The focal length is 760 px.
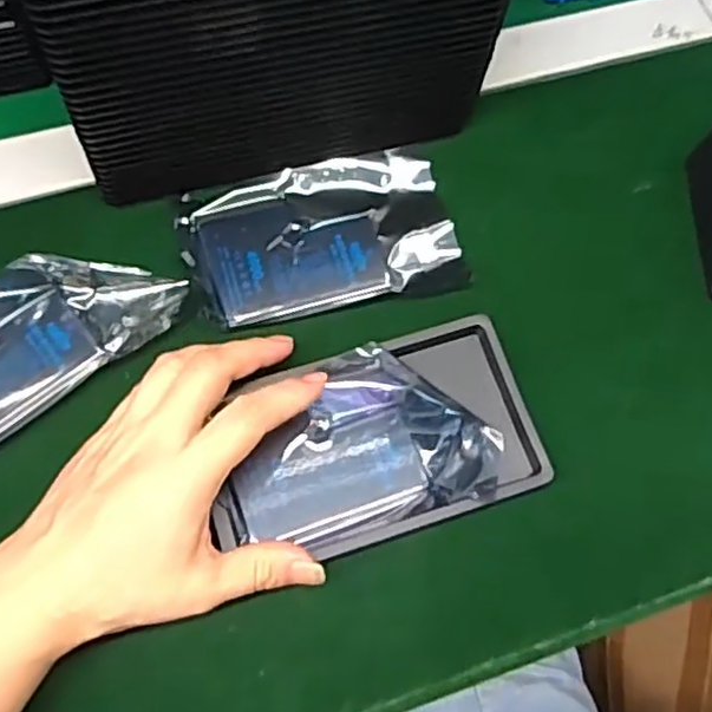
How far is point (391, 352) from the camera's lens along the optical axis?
0.38m

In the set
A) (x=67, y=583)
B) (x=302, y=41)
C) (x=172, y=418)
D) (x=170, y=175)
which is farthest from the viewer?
(x=170, y=175)

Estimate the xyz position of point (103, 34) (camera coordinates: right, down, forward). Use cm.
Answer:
(-10.4, -13.2, 31.2)

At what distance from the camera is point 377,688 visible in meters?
0.34

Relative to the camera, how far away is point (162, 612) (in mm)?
310

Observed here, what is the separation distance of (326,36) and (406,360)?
0.16 m

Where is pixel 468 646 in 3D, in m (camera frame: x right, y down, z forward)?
(0.051, 0.133, 0.347)

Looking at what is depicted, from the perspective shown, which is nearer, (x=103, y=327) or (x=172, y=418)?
(x=172, y=418)

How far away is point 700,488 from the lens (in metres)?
0.38

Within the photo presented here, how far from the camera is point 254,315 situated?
15.42 inches

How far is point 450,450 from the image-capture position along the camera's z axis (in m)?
0.37

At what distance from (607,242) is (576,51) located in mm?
133

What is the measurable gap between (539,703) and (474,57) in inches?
17.53

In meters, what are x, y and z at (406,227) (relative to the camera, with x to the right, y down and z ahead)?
(0.028, -0.070, 0.414)

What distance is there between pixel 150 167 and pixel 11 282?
0.09 metres

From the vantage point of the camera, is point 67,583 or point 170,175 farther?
point 170,175

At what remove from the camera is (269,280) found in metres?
0.40

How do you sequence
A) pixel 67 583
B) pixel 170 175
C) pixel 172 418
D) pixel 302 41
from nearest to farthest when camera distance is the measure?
pixel 67 583
pixel 172 418
pixel 302 41
pixel 170 175

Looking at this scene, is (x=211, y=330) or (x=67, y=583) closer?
(x=67, y=583)

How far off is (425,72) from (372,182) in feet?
0.21

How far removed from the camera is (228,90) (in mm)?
366

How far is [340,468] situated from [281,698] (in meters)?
0.10

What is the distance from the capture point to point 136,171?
39.4 centimetres
